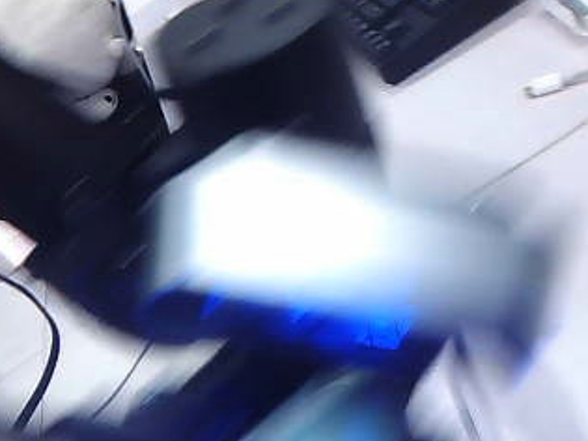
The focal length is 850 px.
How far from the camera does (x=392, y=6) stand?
0.757 meters

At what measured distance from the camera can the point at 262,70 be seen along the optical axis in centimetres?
22.5

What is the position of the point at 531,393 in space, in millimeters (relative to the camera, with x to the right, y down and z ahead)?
(111, 81, 393)

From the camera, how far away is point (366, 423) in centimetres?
17.0

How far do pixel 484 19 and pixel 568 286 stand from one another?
1.120ft

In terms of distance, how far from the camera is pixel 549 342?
41.0cm

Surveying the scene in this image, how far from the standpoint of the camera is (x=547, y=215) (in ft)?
1.585

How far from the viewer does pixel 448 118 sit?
624 millimetres

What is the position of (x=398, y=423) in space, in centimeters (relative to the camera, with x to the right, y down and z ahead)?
(2.1, 4.1, 17.2)

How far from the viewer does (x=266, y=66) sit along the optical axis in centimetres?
22.4

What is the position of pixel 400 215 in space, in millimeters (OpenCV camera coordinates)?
(20, -1, 156)

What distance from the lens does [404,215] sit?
0.512ft

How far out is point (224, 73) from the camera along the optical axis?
0.227 m
